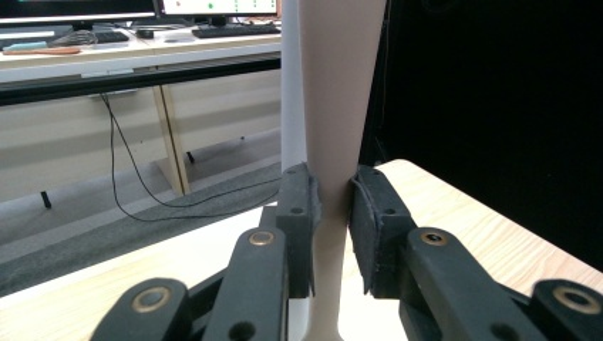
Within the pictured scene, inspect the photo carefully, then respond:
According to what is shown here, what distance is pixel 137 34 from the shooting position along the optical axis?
1362 mm

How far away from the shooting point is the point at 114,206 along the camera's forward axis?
149.0 centimetres

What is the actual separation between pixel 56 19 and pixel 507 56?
5.850 feet

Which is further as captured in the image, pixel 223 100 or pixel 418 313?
pixel 223 100

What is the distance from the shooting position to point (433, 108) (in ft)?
4.645

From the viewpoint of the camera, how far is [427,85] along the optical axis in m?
1.403

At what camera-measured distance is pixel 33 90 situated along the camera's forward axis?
757 mm

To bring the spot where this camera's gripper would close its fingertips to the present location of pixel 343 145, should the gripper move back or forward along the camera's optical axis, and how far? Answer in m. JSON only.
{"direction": "back", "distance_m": 0.025}

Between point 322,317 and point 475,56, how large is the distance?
4.395ft

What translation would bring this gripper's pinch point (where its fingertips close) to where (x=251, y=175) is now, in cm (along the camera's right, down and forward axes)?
(-30.0, 1.9, 166.0)

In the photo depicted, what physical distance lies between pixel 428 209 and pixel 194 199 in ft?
4.190

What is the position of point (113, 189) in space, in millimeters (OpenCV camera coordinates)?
(-981, 98, 1595)

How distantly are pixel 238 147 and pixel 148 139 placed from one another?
71.9 centimetres

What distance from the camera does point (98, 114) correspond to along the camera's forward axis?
3.906 ft

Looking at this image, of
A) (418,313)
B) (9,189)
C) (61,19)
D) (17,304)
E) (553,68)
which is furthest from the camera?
(61,19)

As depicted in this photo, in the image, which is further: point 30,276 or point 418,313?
point 30,276

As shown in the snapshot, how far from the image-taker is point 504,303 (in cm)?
5.3

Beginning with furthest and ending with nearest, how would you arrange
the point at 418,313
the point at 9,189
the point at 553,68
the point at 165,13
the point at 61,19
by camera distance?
1. the point at 165,13
2. the point at 61,19
3. the point at 9,189
4. the point at 553,68
5. the point at 418,313

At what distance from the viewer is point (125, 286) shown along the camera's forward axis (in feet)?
1.324

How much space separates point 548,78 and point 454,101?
34.0 centimetres

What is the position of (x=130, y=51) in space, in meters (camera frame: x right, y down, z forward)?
(-0.638, -0.443, 1.139)

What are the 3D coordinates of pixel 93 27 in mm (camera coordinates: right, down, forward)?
(-943, -648, 1383)

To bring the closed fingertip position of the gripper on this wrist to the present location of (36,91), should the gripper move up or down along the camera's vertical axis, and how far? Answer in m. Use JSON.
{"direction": "up", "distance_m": 0.205}

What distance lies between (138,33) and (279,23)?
0.764 meters

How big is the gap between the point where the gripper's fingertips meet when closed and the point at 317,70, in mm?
50

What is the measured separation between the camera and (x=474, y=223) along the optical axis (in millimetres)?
531

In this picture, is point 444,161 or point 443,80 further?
point 444,161
